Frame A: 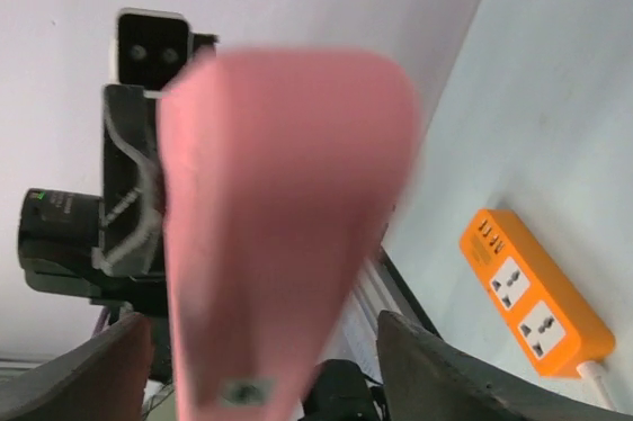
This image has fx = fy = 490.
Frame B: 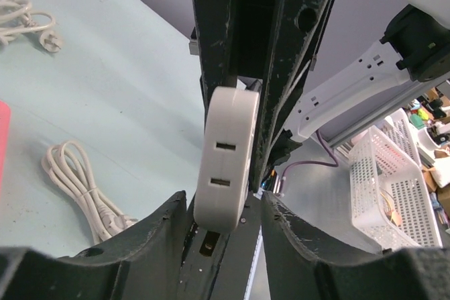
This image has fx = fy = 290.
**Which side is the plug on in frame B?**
Left

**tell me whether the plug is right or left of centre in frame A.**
Right

